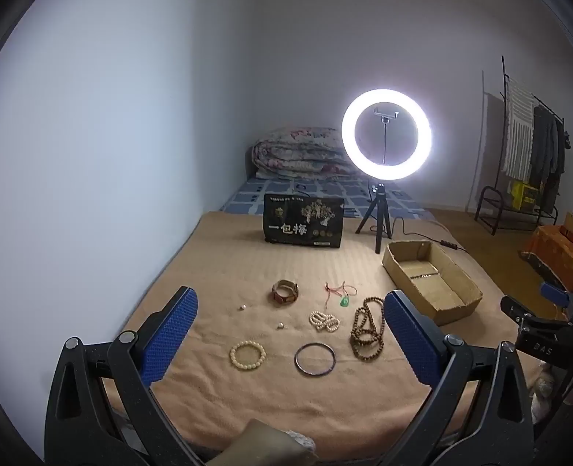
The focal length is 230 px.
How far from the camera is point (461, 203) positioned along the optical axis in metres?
1.83

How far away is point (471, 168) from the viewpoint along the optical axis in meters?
1.65

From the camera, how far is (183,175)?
2.079 feet

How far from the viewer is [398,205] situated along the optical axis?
1.03 metres

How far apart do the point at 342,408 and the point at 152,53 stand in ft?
2.69

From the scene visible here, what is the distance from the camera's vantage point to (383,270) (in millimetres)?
555

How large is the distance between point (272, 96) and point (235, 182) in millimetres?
874

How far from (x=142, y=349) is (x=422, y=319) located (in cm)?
11.6

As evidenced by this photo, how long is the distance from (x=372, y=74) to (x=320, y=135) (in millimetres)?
823

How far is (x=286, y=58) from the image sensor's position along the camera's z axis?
4.466 feet

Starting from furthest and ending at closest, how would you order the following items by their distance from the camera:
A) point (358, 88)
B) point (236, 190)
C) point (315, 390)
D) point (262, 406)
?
point (358, 88) > point (236, 190) > point (315, 390) > point (262, 406)

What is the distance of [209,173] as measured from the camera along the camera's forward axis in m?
0.84

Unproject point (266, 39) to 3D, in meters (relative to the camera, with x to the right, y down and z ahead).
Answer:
(-0.164, -1.517, 1.281)

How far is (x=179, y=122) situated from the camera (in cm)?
56.0

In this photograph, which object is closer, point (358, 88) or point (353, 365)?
point (353, 365)

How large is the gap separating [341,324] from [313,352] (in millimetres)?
85

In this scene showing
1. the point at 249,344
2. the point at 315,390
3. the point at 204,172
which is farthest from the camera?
the point at 204,172

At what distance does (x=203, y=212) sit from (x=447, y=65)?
90.94 inches

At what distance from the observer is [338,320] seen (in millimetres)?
411

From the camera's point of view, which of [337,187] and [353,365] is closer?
[353,365]

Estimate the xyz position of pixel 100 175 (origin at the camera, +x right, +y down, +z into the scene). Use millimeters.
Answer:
(-349, -104, 304)

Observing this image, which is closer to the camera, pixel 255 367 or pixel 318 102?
pixel 255 367

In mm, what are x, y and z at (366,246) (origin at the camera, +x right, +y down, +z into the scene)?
(248, 43, 670)
